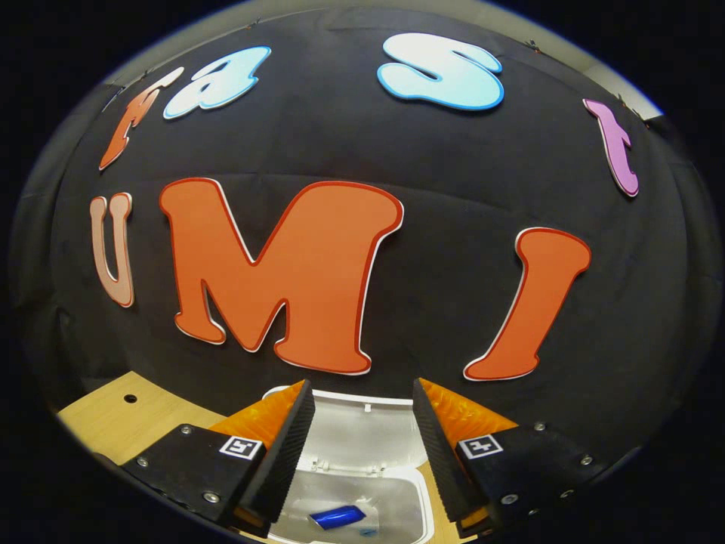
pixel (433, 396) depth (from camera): 11.2 cm.
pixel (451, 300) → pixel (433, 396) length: 19.4 cm.
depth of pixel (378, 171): 24.9 cm.
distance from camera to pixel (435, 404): 10.3 cm.
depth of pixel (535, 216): 24.8 cm.
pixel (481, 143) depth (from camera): 23.1 cm.
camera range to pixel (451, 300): 28.7 cm.
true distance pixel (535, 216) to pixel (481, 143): 12.5 cm.
